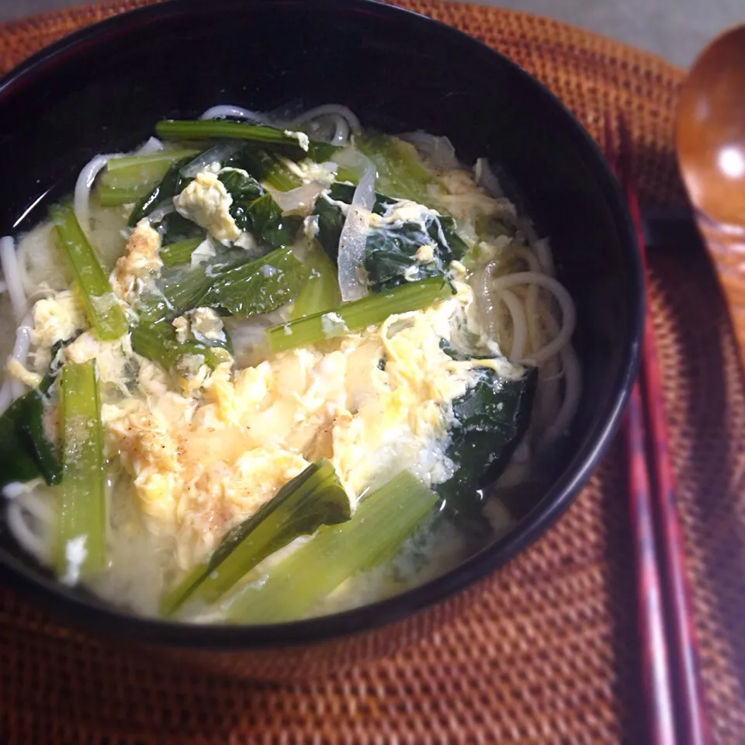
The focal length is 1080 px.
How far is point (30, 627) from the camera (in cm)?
21.1
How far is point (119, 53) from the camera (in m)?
0.239
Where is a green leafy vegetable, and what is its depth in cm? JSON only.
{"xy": [334, 555], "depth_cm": 20.7}
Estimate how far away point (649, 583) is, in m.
0.215
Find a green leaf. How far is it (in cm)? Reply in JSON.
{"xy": [81, 475], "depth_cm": 21.4}
